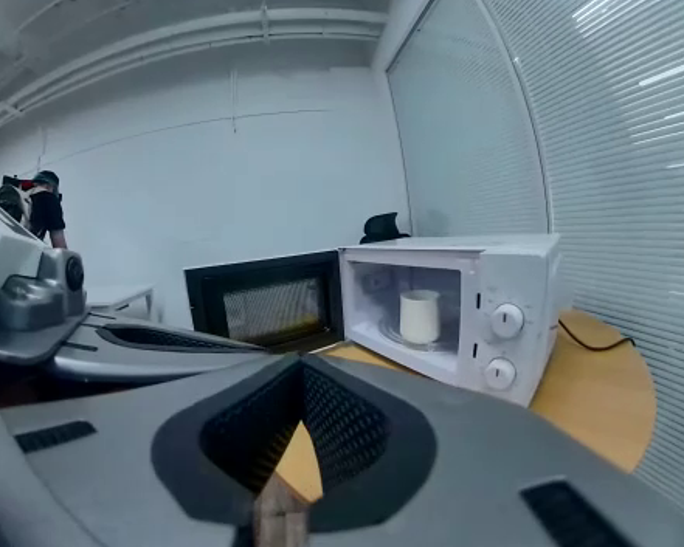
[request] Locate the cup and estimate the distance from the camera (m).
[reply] (418,315), 0.49m
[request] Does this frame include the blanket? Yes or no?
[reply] No.
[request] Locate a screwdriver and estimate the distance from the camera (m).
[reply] Not in the image.
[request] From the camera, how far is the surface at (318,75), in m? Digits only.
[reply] 1.90
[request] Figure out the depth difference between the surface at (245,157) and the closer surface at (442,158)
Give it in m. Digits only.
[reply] 0.43
